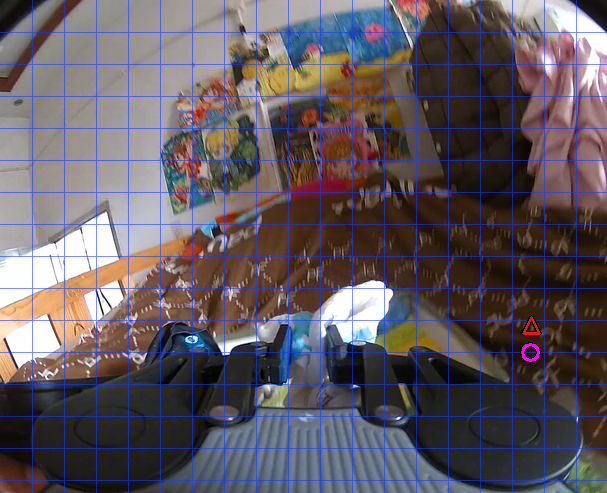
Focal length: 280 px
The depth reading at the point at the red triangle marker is 8.6 inches.
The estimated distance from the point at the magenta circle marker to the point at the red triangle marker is 1.5 inches.
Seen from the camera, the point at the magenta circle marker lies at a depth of 7.6 inches.
